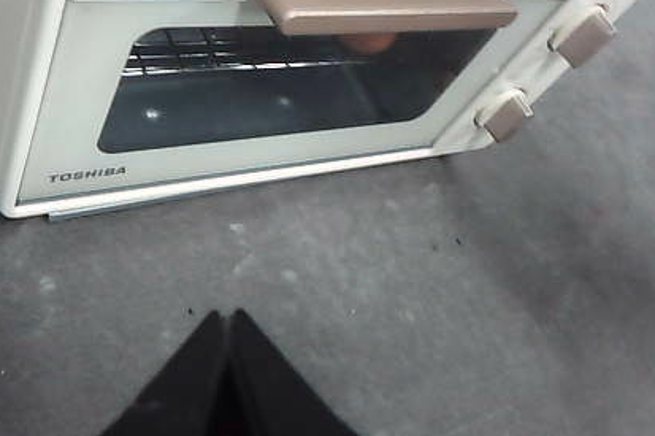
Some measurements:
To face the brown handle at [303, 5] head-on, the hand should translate 2.8 cm right and 2.7 cm up.
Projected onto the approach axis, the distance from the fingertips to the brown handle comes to 18.2 cm.
